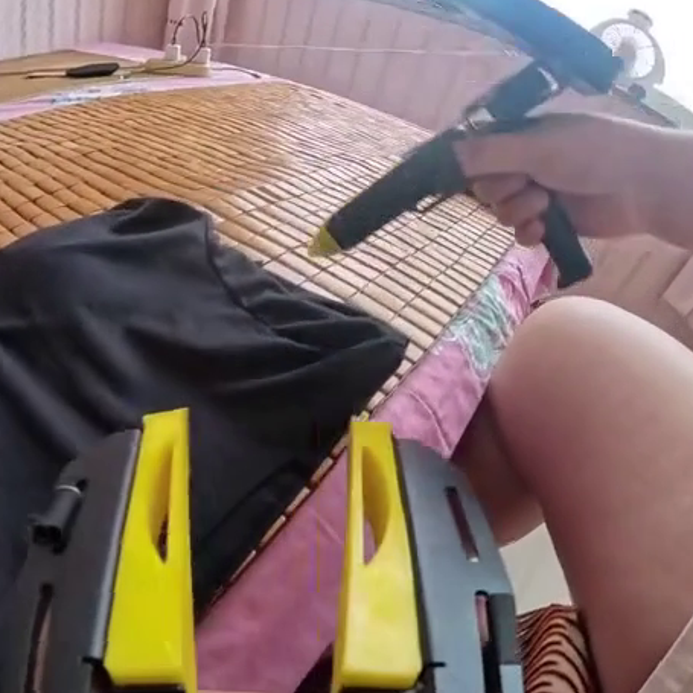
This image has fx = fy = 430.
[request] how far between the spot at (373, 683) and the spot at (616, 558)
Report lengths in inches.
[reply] 12.1
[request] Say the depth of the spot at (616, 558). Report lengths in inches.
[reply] 10.4
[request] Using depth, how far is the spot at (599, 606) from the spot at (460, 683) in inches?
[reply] 12.0
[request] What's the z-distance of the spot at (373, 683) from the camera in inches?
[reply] 2.2
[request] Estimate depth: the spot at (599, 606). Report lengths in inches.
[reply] 10.2
